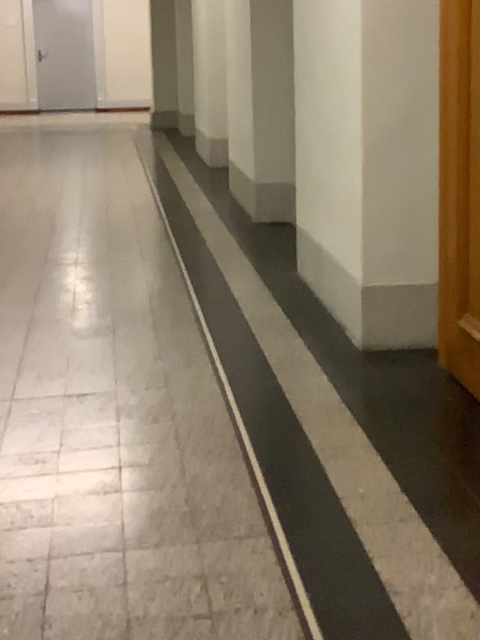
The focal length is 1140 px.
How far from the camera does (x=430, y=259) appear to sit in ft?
15.8

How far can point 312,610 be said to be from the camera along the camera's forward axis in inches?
113

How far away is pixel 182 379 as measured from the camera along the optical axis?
15.2ft

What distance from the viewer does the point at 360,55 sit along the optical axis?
4774 millimetres

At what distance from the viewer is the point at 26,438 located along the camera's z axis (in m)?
4.05

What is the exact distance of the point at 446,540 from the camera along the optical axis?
3.18m

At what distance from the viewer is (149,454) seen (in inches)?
153
